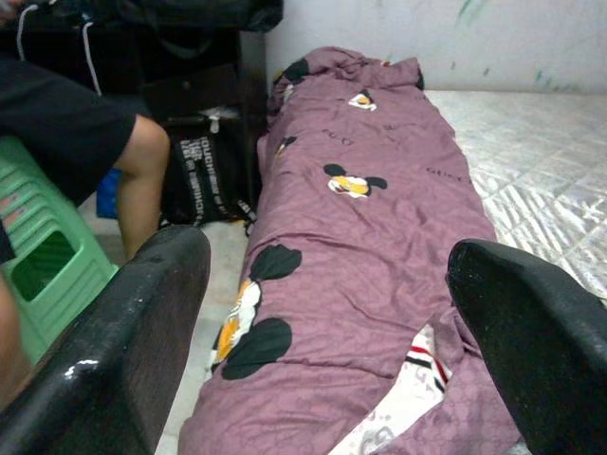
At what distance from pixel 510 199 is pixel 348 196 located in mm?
339

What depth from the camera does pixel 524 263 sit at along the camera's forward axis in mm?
75

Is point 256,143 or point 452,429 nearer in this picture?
point 452,429

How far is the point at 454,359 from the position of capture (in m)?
0.399

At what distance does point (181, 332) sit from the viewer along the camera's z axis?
0.083 metres

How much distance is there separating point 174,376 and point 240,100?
1120 mm

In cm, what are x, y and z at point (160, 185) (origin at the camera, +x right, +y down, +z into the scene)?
(-36.4, -10.3, 95.6)

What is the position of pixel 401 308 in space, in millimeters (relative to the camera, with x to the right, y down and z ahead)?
(128, 111, 526)

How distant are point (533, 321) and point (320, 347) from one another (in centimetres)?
41.8

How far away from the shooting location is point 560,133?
1084 mm

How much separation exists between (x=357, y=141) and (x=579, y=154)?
562 millimetres

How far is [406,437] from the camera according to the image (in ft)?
1.150

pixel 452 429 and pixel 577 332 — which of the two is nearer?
pixel 577 332

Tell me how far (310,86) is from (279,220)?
0.683m

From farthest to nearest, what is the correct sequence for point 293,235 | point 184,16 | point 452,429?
point 184,16
point 293,235
point 452,429

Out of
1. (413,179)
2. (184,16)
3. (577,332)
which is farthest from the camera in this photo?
(184,16)

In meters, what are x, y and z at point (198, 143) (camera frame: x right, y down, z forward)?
(-0.336, -0.257, 1.190)

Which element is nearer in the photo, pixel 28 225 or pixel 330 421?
pixel 330 421

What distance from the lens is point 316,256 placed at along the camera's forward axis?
0.617 metres

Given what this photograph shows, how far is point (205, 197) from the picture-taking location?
125.4cm

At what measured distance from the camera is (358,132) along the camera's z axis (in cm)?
99.5

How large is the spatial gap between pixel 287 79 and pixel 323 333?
1054 millimetres

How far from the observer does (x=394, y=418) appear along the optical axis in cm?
35.9
